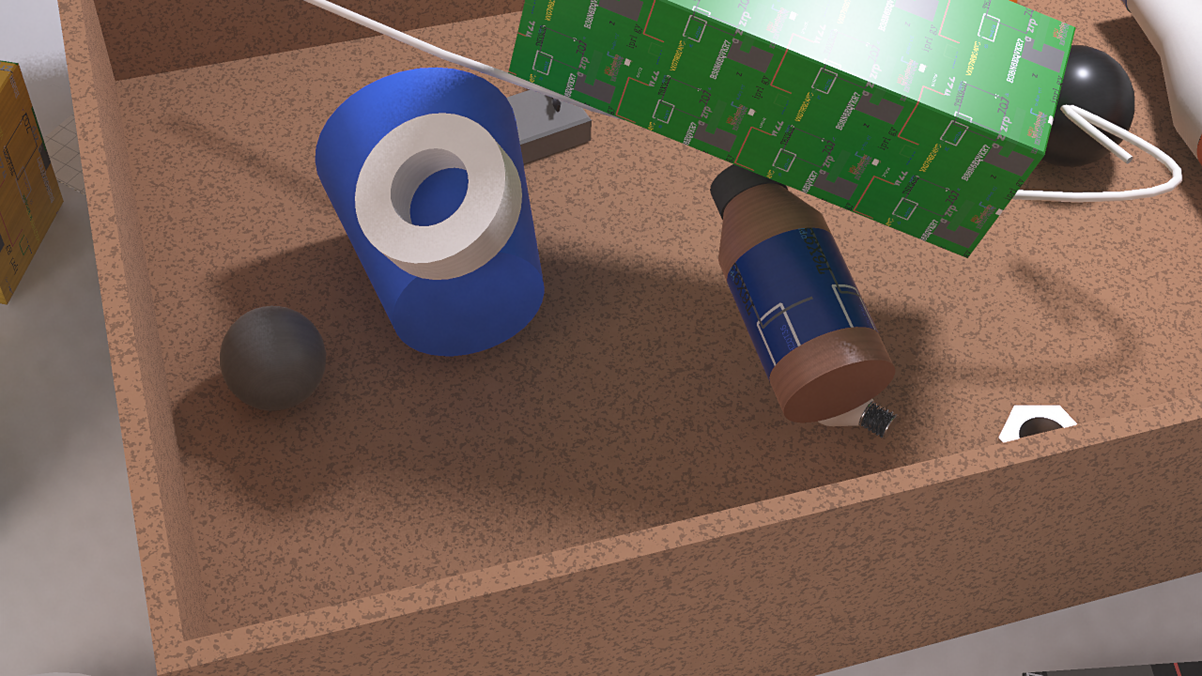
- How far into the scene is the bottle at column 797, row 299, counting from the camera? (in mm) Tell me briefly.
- I'd estimate 633 mm.
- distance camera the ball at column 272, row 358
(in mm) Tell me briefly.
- Close to 649 mm.
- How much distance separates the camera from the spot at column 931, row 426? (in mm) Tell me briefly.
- About 685 mm.
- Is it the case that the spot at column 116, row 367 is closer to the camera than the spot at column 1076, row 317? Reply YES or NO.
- YES
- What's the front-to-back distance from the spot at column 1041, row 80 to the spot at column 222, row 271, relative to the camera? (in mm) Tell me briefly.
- 119 mm.
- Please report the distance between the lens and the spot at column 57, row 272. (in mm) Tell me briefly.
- The depth is 727 mm.
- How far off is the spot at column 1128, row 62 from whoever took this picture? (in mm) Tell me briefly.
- Around 832 mm.
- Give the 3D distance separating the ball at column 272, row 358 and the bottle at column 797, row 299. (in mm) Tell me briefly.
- 208 mm
